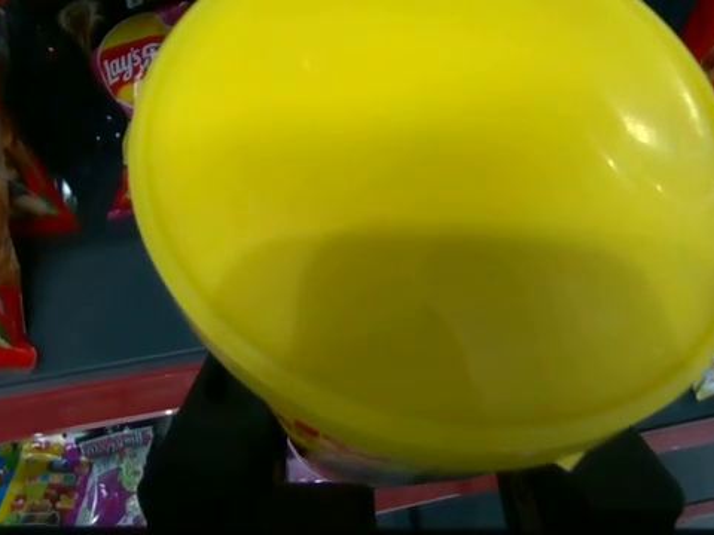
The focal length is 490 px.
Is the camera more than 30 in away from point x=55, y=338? Nope
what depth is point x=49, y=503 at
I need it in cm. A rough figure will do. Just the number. 66
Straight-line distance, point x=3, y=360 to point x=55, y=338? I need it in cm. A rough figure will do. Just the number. 4
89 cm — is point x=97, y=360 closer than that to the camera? Yep
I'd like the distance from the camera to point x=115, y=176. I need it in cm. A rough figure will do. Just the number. 50
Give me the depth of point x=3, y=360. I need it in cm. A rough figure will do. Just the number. 36
